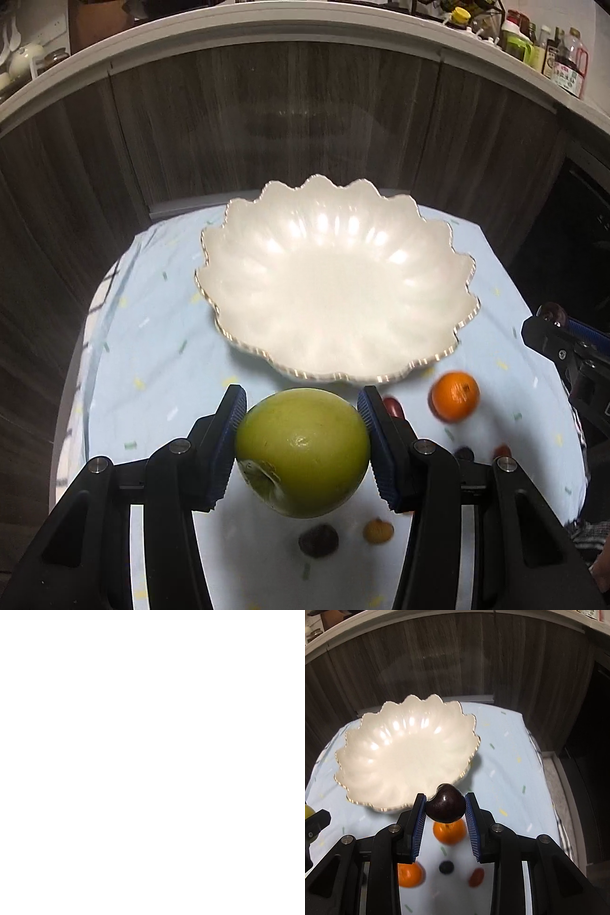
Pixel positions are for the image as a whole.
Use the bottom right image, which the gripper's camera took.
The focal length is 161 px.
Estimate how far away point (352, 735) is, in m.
0.319
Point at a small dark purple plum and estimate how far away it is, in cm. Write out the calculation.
Pixel: (446, 806)
Edges: (435, 821), (459, 790)
Apparent size = sqrt((459 - 435)^2 + (821 - 790)^2) = 39 px
Physical size ≈ 2.7 cm
Distance from the camera = focal length * physical size / apparent size = 161 * 2.7 / 39 = 11.1 cm
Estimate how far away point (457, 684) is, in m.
0.523
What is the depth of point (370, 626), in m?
0.343
